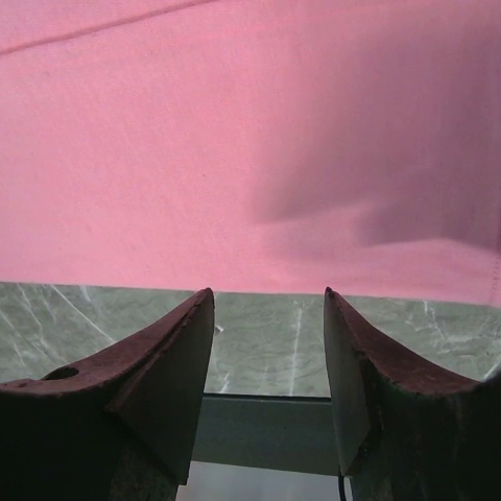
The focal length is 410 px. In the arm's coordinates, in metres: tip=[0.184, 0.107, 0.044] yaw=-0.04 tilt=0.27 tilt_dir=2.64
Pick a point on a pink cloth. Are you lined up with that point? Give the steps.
Pink cloth: at (395, 148)
Spot straight below the gripper: (289, 237)
Offset right in the picture ≈ 0.036 m
Offset up in the picture ≈ 0.046 m
Picture right, in the arm's axes = (cos(yaw), sin(yaw)) = (cos(-0.04), sin(-0.04)) = (0.999, -0.040)
Picture up, in the arm's axes = (-sin(yaw), cos(yaw)) = (0.040, 0.999)
Move = offset right * picture right + offset up * picture up = 0.036 * (0.999, -0.040) + 0.046 * (0.040, 0.999) = (0.038, 0.045) m
Goal = tip + move = (0.184, 0.107) + (0.038, 0.045) = (0.222, 0.152) m
Distance to move = sqrt(0.038^2 + 0.045^2) = 0.059 m
Lined up (within 0.02 m)? 0.059 >= 0.02, so no
